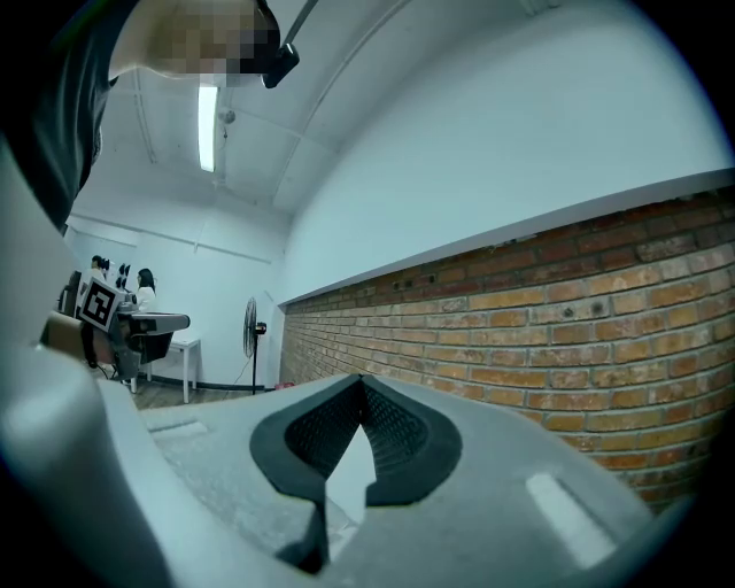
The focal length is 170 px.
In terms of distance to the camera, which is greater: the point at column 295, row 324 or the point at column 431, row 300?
point at column 295, row 324
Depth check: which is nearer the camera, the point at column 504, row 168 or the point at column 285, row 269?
point at column 504, row 168
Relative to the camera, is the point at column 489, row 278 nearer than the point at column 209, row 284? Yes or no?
yes
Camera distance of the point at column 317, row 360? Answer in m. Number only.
1.38
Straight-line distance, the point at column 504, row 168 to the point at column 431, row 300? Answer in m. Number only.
0.52
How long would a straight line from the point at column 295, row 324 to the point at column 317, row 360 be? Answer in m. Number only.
0.85
